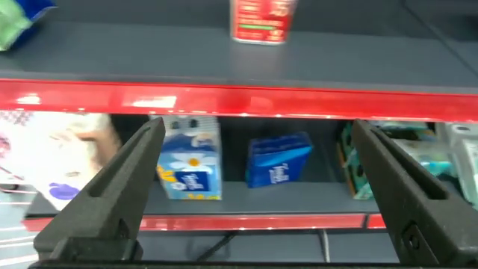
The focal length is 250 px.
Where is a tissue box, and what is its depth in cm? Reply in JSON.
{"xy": [188, 168], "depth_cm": 52.1}
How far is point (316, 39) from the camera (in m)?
0.386
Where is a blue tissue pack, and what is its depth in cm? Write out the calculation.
Location: (278, 153)
Opposite edges: (247, 164), (307, 155)
Apparent size = sqrt((307 - 247)^2 + (164 - 155)^2) = 61 px
Real size ≈ 14.6 cm
Distance = focal length * real size / apparent size = 250 * 14.6 / 61 = 59.8 cm
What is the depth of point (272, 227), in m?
0.625
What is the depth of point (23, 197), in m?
1.087
